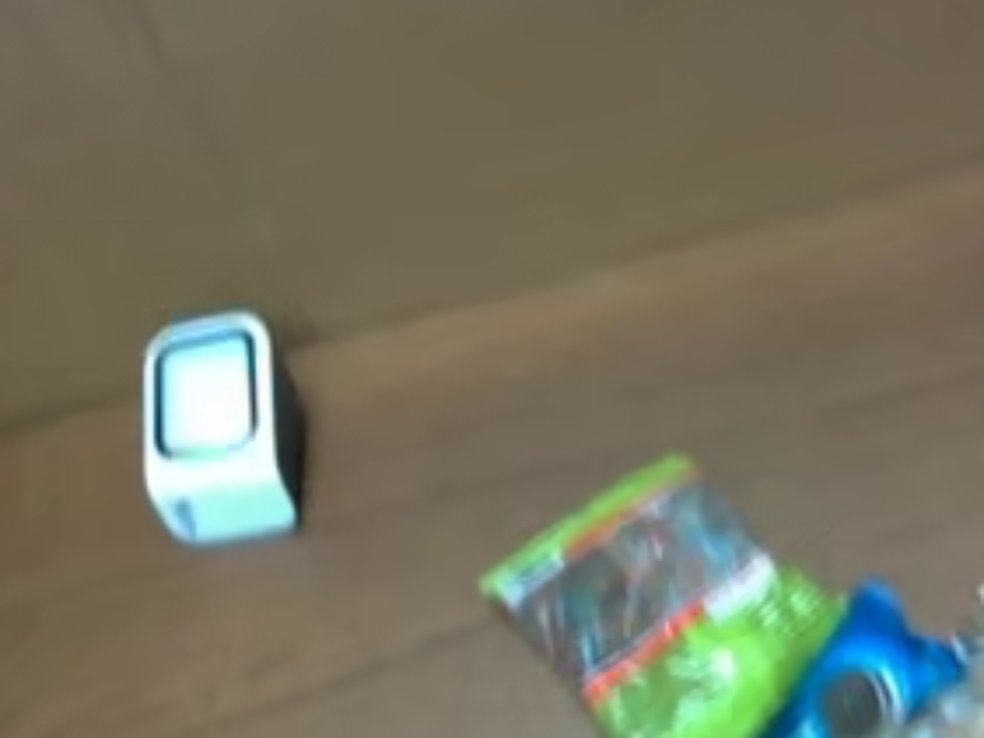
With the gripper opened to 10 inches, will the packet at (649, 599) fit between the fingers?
yes
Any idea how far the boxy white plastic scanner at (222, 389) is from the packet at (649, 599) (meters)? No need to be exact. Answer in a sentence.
The distance from the boxy white plastic scanner at (222, 389) to the packet at (649, 599) is 0.30 meters.
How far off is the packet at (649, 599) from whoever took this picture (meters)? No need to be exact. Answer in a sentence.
The distance from the camera to the packet at (649, 599) is 0.60 meters.
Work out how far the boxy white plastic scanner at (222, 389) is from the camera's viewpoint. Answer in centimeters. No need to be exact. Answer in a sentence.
The depth of the boxy white plastic scanner at (222, 389) is 72 centimeters.
